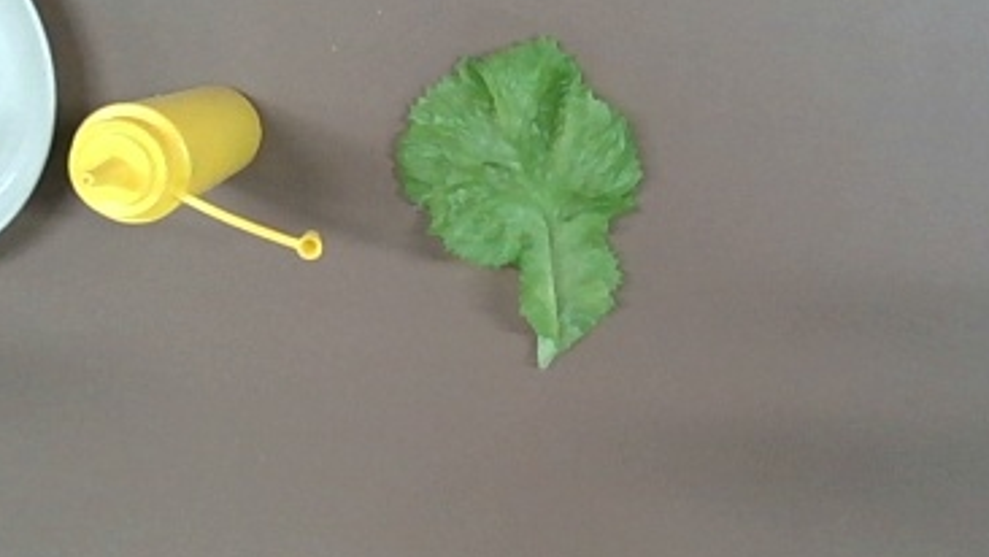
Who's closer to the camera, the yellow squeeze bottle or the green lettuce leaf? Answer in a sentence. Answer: The yellow squeeze bottle is closest.
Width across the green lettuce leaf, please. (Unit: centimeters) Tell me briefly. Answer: The green lettuce leaf: about 10.9 centimetres.
